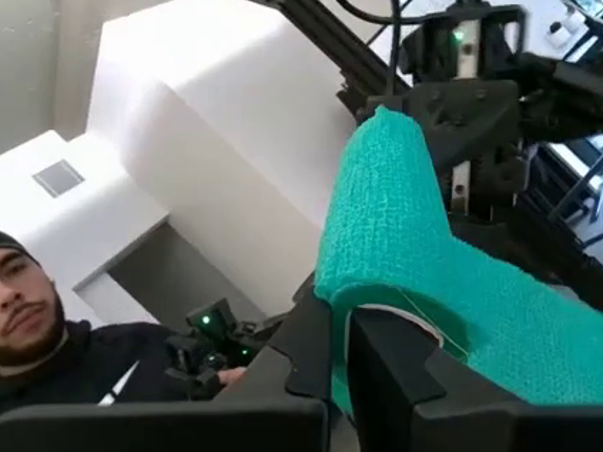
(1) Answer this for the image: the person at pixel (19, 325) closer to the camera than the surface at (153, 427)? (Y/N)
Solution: N
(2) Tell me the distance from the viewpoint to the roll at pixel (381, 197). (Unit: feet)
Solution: 0.4 feet
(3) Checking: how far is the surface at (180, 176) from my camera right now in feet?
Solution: 11.2 feet
